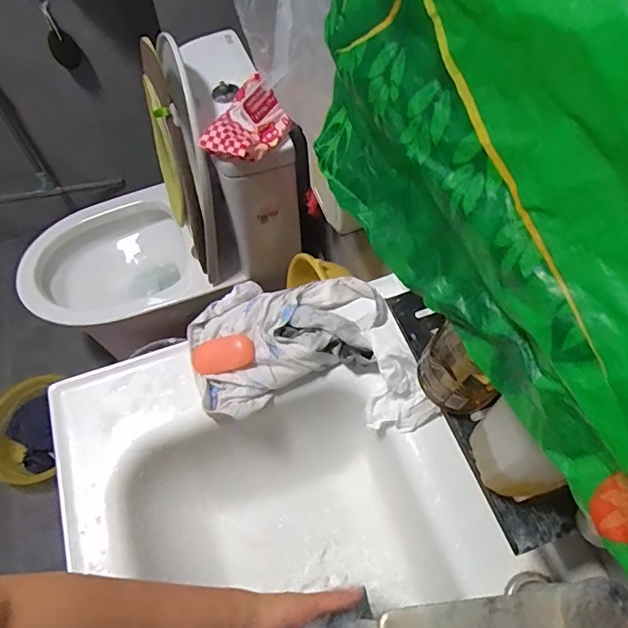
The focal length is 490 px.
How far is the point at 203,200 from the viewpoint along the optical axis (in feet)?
3.18

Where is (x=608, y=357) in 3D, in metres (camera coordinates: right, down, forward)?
(0.084, 0.013, 0.140)

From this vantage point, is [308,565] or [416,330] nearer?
[416,330]

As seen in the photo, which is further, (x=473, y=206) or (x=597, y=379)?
(x=473, y=206)

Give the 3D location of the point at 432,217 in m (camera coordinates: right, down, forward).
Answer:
(0.053, -0.044, 0.221)

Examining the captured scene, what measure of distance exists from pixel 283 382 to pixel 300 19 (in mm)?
399

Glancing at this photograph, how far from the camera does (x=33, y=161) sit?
138.6cm

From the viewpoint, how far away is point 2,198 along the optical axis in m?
1.42

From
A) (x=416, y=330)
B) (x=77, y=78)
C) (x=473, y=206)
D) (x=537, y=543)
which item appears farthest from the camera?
(x=77, y=78)

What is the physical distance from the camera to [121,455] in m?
0.57

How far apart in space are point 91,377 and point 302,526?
328mm

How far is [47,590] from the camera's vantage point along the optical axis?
36.5 centimetres

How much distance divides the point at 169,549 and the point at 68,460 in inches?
6.48

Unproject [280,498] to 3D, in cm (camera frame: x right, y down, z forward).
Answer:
(-4.3, 24.0, 63.8)

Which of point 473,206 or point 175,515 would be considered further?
point 175,515

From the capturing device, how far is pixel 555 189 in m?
0.14

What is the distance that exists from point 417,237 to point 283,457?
46.6cm

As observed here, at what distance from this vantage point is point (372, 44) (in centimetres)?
20.5

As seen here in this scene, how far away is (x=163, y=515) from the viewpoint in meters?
0.60

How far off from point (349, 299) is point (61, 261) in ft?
3.11

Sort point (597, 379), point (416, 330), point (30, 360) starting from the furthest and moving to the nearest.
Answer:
point (30, 360)
point (416, 330)
point (597, 379)

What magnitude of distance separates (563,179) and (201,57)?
3.584ft

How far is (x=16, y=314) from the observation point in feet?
5.05
